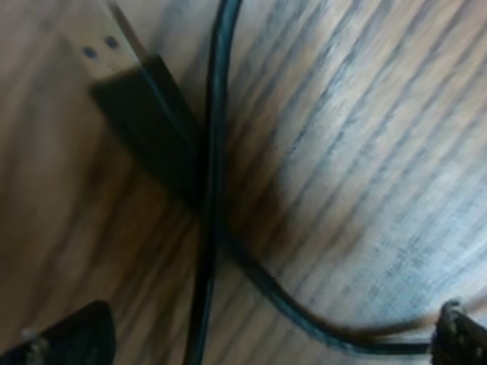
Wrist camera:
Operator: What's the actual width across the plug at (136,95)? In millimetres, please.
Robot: 19 mm
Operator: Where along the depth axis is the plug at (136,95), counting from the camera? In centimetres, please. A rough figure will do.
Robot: 10 cm
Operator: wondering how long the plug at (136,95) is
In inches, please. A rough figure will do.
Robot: 2 in
